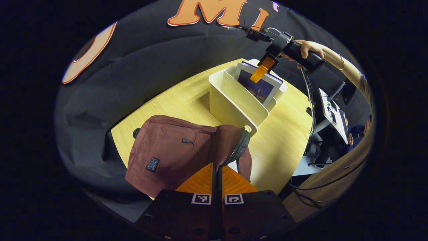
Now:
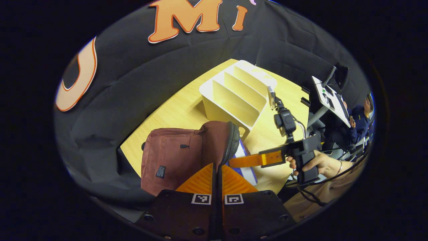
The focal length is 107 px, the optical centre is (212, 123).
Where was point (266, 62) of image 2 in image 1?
[276, 67]
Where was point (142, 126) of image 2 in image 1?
[139, 111]
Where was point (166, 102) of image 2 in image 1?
[168, 90]
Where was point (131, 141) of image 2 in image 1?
[124, 126]
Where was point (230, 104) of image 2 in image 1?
[237, 100]
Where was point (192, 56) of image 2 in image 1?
[206, 46]
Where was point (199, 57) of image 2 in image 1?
[212, 50]
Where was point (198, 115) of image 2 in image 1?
[200, 107]
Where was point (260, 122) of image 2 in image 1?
[265, 124]
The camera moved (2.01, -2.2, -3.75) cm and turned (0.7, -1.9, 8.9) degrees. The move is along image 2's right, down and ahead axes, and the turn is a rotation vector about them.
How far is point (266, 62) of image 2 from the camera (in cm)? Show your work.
Same point in image 1: (276, 67)
Lens distortion: too large to triangulate
Depth ≈ 102.9 cm
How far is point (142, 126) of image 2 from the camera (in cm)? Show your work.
Same point in image 1: (139, 111)
Lens distortion: too large to triangulate
Depth ≈ 49.9 cm
